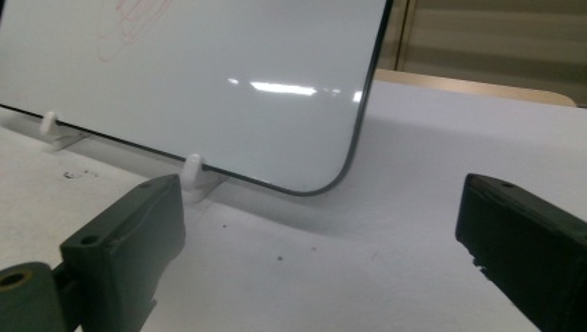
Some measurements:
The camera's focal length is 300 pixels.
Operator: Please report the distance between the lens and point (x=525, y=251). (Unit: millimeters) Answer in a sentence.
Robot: Along the camera's viewing axis, point (x=525, y=251) is 70 mm out.
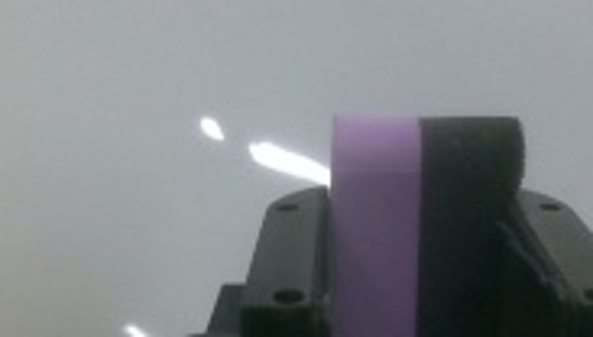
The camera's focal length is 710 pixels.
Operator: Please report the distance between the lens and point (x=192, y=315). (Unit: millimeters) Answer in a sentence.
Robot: Along the camera's viewing axis, point (x=192, y=315) is 210 mm out.
